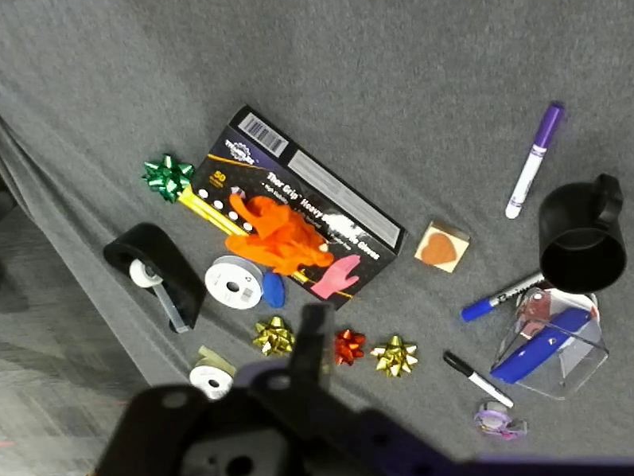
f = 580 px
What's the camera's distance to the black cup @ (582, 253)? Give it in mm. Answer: Estimated at 651 mm.
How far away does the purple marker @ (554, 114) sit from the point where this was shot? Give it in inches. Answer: I'd say 23.7 in.
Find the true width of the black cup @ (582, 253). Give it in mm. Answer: roughly 79 mm
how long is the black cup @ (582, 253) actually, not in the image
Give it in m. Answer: Somewhere around 0.120 m.
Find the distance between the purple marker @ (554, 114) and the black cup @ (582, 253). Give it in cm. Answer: Just about 15.8 cm.
